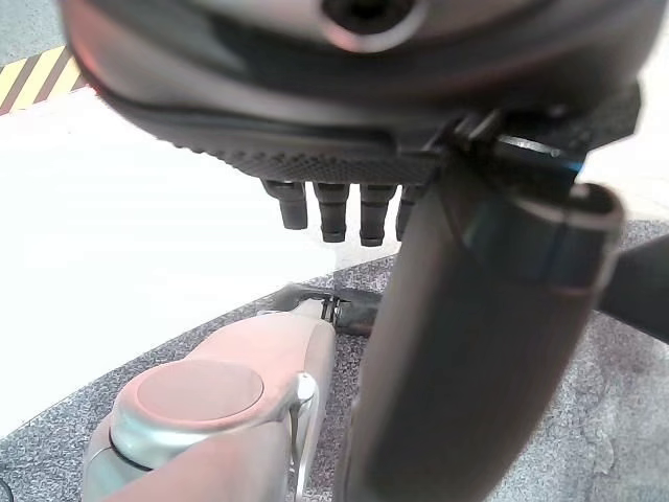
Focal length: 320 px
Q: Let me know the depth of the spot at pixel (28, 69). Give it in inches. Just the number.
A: 20.2
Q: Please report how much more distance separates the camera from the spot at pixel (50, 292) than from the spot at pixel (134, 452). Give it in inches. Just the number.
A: 13.2
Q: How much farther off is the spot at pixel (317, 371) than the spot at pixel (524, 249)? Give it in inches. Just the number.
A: 7.2
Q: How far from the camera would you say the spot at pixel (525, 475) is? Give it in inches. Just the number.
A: 20.1
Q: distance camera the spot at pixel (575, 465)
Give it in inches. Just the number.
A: 20.5
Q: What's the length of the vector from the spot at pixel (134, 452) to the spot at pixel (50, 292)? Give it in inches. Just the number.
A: 19.4
